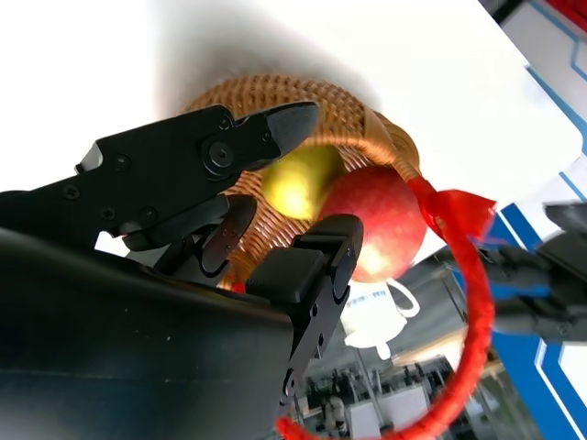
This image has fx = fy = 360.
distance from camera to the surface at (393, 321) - 53.0 cm.
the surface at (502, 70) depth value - 31.7 cm.
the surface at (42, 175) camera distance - 26.9 cm.
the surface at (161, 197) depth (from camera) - 8.0 cm.
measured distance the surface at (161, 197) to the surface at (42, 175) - 25.0 cm.
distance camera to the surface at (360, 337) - 53.6 cm.
